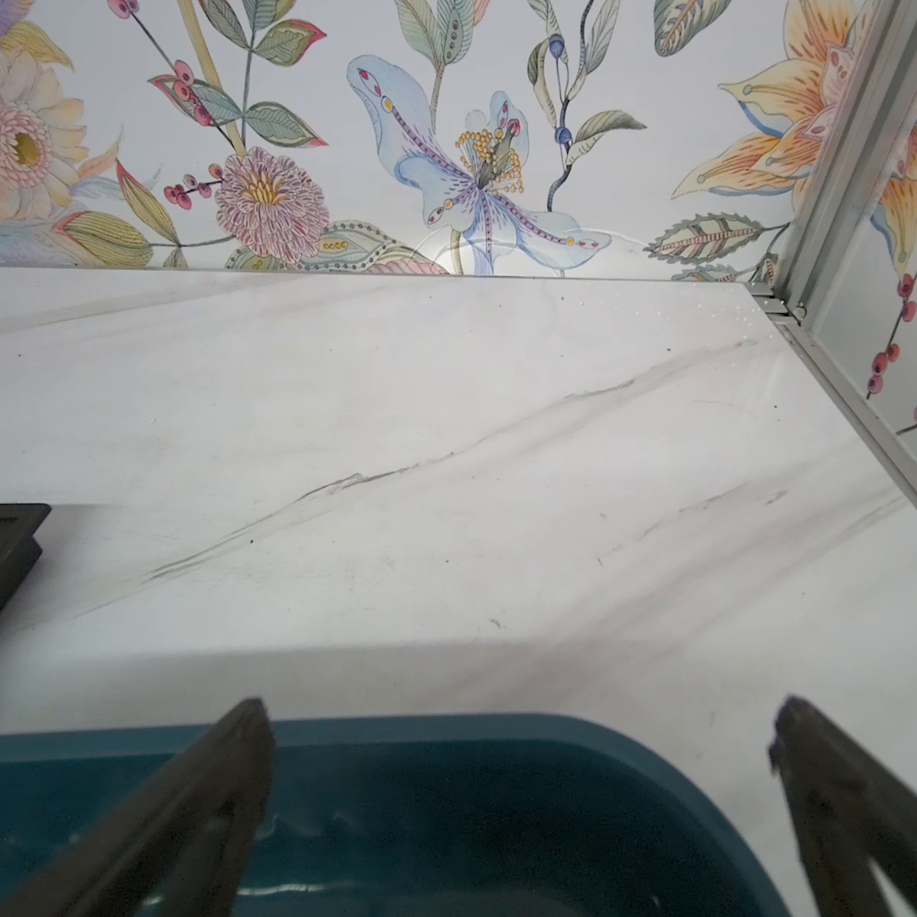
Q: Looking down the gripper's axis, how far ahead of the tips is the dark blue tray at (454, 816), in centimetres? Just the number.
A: 1.7
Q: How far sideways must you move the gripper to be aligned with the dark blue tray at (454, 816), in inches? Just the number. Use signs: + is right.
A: -0.6
